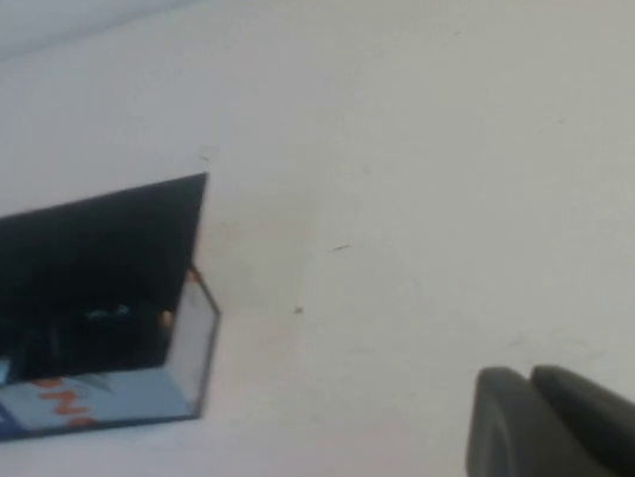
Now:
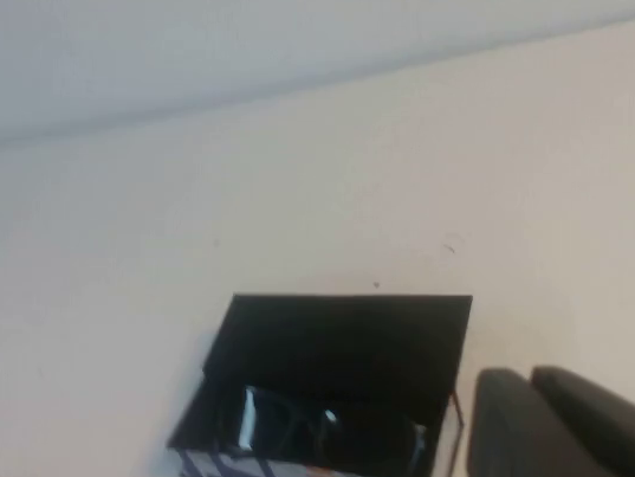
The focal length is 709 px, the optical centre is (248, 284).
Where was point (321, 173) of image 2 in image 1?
[81, 126]
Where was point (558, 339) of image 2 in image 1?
[315, 213]
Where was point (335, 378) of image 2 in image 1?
[71, 287]
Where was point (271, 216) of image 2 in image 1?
[28, 174]
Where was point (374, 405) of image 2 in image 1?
[112, 301]
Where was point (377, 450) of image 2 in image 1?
[115, 344]
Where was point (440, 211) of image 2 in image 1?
[199, 131]
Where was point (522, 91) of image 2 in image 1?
[272, 18]
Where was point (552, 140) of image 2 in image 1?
[301, 50]
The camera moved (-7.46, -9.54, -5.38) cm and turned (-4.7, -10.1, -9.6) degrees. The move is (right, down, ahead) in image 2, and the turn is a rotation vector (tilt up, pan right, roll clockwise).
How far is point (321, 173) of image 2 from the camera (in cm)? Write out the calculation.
In image 1: (81, 126)
Lens distortion: small
With the camera's turn undone = (81, 126) rotated by (4.7, 10.1, 9.6) degrees = (239, 53)
Disparity in y = 53 - 173 = -120 px
Pixels from centre = 53 - 284 = -231 px
Depth = (focal length * move down - pixels from centre * move ahead) / disparity = (709 * (-9.54) - (-231) * (-5.38)) / (-120) = (-6763.86 - 1242.78) / (-120) = -8006.64 / (-120) = 66.7 cm
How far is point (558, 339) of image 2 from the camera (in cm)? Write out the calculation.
In image 1: (315, 213)
Lens distortion: small
With the camera's turn undone = (315, 213) rotated by (4.7, 10.1, 9.6) degrees = (462, 174)
Disparity in y = 174 - 339 = -165 px
Pixels from centre = 174 - 284 = -110 px
Depth = (focal length * move down - pixels from centre * move ahead) / disparity = (709 * (-9.54) - (-110) * (-5.38)) / (-165) = (-6763.86 - 591.8) / (-165) = -7355.66 / (-165) = 44.6 cm
